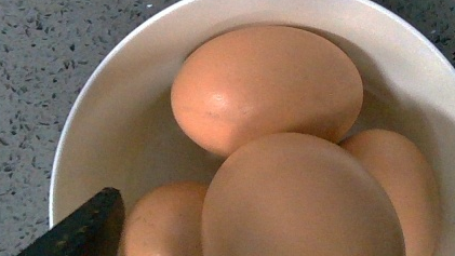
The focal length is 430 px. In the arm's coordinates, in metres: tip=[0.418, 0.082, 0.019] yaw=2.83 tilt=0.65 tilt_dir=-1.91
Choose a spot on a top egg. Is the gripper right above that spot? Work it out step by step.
Top egg: at (305, 243)
Spot straight below the gripper: (281, 202)
Offset right in the image ≈ 0.002 m
Offset up in the image ≈ -0.006 m
Image right, in the arm's axes = (cos(yaw), sin(yaw)) = (cos(2.83), sin(2.83)) = (-0.952, 0.307)
Image up, in the arm's axes = (-sin(yaw), cos(yaw)) = (-0.307, -0.952)
Move = offset right * image right + offset up * image up = 0.002 * (-0.952, 0.307) + (-0.006) * (-0.307, -0.952) = (0.000, 0.006) m
Target = tip + move = (0.418, 0.082) + (0.000, 0.006) = (0.418, 0.088) m
Length of the move = sqrt(0.000^2 + 0.006^2) = 0.006 m
Lined up (within 0.02 m)? 0.006 < 0.02, so yes
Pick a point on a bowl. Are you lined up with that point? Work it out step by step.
Bowl: at (119, 78)
Spot straight below the gripper: (281, 202)
Offset right in the image ≈ -0.042 m
Offset up in the image ≈ 0.030 m
Image right, in the arm's axes = (cos(yaw), sin(yaw)) = (cos(2.83), sin(2.83)) = (-0.952, 0.307)
Image up, in the arm's axes = (-sin(yaw), cos(yaw)) = (-0.307, -0.952)
Move = offset right * image right + offset up * image up = -0.042 * (-0.952, 0.307) + 0.030 * (-0.307, -0.952) = (0.031, -0.041) m
Target = tip + move = (0.418, 0.082) + (0.031, -0.041) = (0.449, 0.041) m
Length of the move = sqrt(0.031^2 + (-0.041)^2) = 0.051 m
Lined up (within 0.02 m)? 0.051 >= 0.02, so no
